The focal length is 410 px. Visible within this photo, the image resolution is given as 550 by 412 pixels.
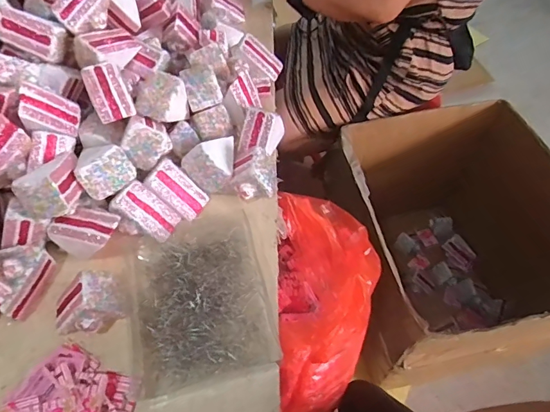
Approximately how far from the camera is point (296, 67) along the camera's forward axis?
1203mm

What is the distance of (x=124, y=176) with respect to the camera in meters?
0.564

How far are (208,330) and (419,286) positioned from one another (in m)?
1.173

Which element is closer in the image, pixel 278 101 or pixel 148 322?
pixel 148 322

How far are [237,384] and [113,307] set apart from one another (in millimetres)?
181

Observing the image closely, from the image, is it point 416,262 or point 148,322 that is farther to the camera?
point 416,262

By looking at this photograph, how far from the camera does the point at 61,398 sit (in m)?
0.447

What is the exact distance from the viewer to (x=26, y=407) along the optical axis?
44.2 cm

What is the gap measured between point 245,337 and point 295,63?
36.70 inches

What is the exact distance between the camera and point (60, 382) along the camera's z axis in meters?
0.459

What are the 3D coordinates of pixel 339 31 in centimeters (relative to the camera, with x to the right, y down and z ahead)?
(18.8, -51.3, 121.3)

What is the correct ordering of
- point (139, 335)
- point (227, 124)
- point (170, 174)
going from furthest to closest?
1. point (227, 124)
2. point (170, 174)
3. point (139, 335)

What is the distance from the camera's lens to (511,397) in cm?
129.2

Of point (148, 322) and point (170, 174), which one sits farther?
point (170, 174)

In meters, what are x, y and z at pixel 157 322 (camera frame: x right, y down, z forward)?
(-0.152, 0.151, 0.524)

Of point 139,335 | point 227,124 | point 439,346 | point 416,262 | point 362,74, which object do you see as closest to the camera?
point 139,335

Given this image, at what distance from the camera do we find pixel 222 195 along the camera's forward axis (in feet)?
2.106

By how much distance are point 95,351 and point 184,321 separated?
0.118 m

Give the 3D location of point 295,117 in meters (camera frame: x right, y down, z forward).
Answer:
(0.055, -0.238, 1.112)

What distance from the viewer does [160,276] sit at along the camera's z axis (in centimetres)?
55.6

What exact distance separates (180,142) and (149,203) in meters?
0.114

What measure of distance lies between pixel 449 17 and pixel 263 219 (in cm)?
85.3

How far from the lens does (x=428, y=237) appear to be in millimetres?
1657
